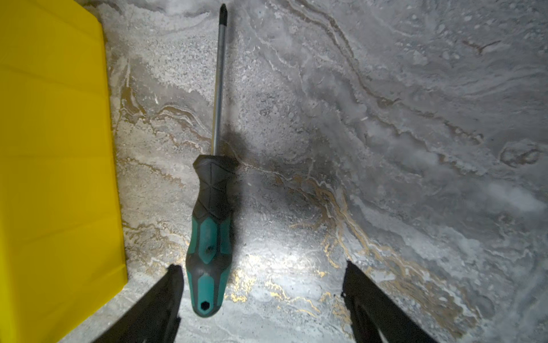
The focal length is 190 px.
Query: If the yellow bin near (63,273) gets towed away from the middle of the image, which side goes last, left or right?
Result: right
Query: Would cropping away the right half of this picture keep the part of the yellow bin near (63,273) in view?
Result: yes
